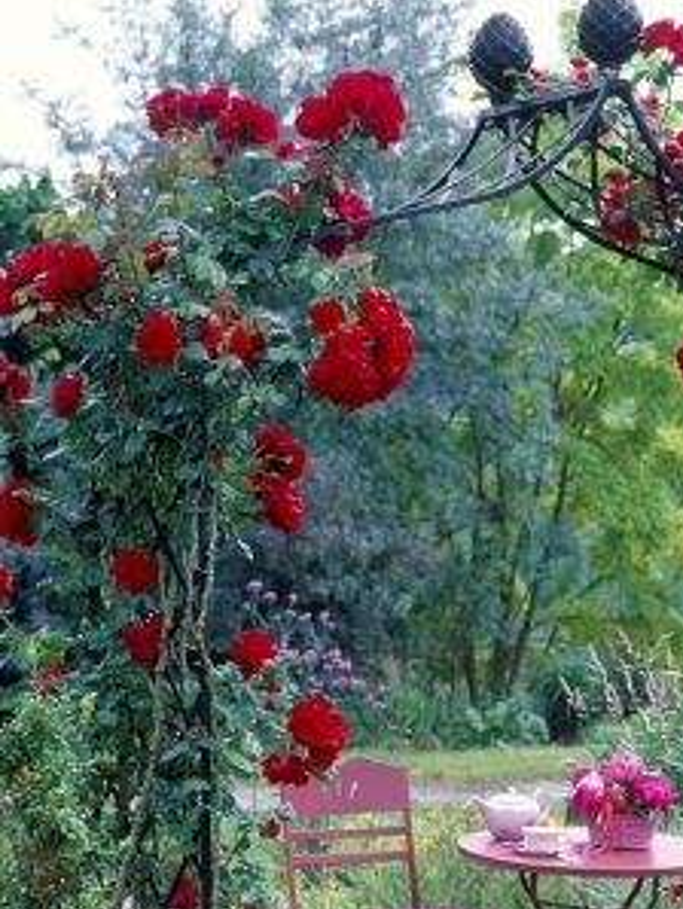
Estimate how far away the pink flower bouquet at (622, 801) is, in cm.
648.0
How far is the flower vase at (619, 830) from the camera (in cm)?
652.0
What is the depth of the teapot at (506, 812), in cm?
666.4
